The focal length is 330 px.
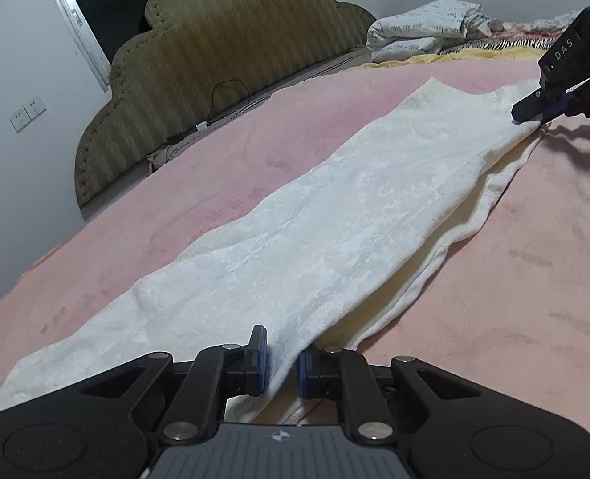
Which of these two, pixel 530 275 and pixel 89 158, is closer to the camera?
pixel 530 275

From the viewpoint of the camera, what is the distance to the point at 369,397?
0.073 metres

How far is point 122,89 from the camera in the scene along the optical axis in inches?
49.78

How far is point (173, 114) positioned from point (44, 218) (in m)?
0.800

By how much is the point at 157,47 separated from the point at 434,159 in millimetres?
1558

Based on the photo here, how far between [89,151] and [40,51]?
616mm

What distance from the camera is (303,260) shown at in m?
0.200

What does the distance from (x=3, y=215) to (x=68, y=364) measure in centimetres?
150.8

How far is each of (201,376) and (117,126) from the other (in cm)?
154.8

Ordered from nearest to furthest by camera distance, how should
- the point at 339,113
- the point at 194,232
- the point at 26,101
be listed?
the point at 194,232 → the point at 339,113 → the point at 26,101

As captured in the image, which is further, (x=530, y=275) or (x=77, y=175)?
(x=77, y=175)

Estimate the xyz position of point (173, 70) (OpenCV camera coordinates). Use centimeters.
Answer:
(-56.6, -82.2, 136.6)

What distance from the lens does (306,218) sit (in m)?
0.241

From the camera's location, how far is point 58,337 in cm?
28.4

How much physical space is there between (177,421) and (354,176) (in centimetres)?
23.1

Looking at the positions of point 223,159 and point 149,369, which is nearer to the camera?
point 149,369

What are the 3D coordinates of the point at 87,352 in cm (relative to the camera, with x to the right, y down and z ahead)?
(-16.1, 8.7, 21.1)

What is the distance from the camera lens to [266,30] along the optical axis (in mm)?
1557

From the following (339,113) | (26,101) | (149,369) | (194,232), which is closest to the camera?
(149,369)

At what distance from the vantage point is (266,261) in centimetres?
21.5

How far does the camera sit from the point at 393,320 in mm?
149

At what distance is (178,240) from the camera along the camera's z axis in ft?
1.097

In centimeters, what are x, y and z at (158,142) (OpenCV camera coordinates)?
(-63.2, -46.1, 141.8)
